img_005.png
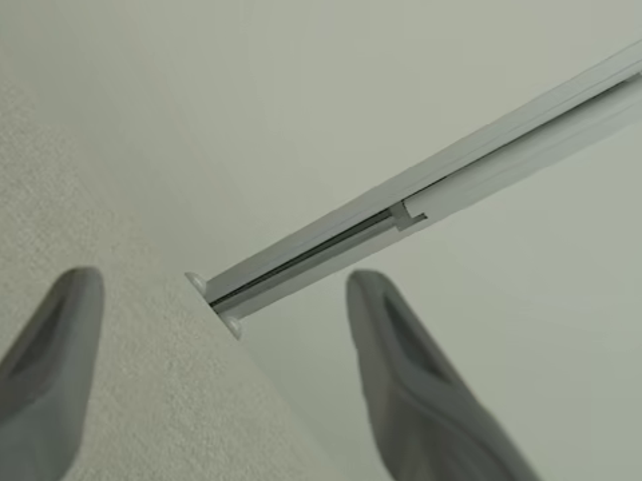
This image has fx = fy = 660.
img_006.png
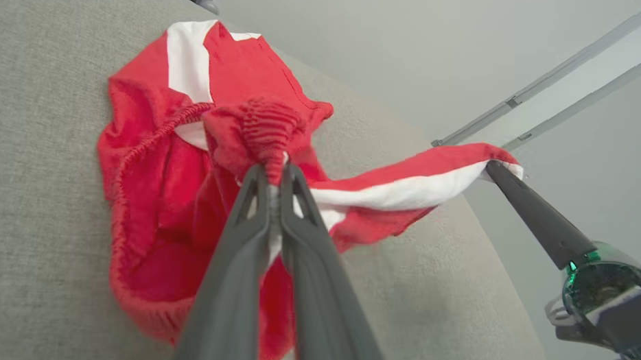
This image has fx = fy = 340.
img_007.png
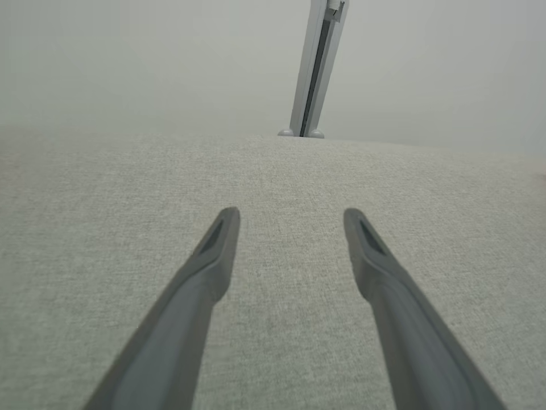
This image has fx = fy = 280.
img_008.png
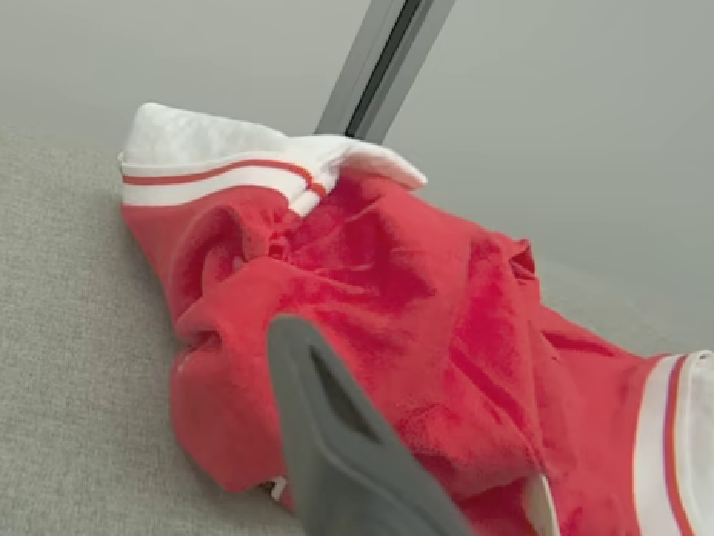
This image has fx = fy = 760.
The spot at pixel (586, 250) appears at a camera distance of 908 mm.
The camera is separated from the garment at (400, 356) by 201 mm.
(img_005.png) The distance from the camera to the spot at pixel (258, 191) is 727 mm.
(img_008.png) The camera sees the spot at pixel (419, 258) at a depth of 211 mm.
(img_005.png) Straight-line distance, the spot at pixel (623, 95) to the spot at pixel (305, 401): 518 mm.
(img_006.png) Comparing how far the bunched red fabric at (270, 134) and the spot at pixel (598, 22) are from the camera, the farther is the spot at pixel (598, 22).
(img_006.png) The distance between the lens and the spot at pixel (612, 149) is 1001 mm.
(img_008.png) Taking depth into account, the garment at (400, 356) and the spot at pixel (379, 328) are 9 mm apart.
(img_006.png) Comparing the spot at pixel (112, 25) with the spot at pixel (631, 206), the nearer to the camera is the spot at pixel (112, 25).
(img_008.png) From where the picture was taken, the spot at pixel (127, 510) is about 203 mm away.
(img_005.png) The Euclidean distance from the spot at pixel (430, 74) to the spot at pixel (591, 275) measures 310 mm.
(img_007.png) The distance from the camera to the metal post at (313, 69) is 565 mm.
